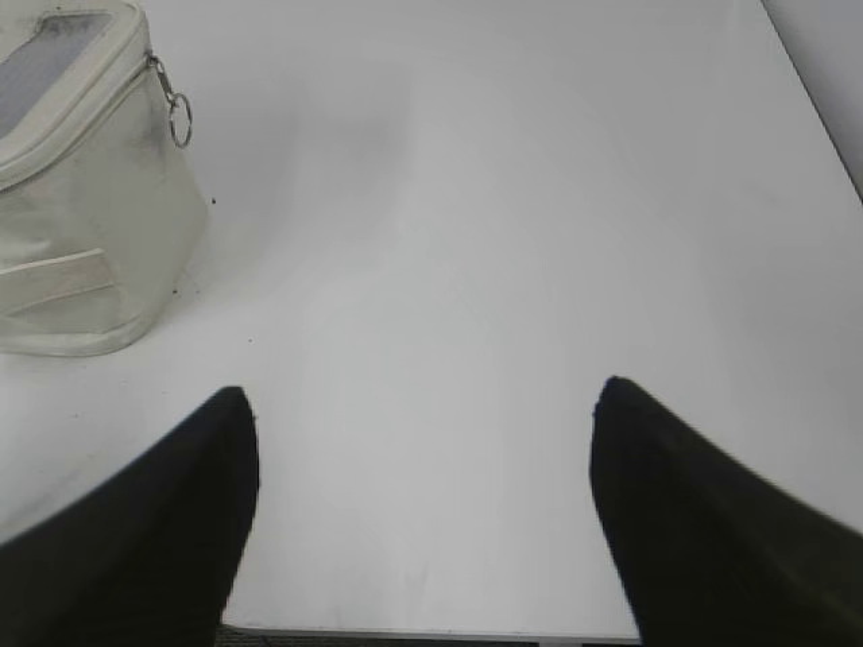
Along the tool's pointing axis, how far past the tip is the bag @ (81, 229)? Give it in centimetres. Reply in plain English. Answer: Along the gripper's pointing direction, the bag @ (81, 229) lies ahead of the fingertips by 19.5 cm.
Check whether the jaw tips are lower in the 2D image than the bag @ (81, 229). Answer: Yes.
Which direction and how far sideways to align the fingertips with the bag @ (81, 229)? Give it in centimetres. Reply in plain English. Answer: To line the gripper up with the bag @ (81, 229), it needs to move 15.5 cm to the left.
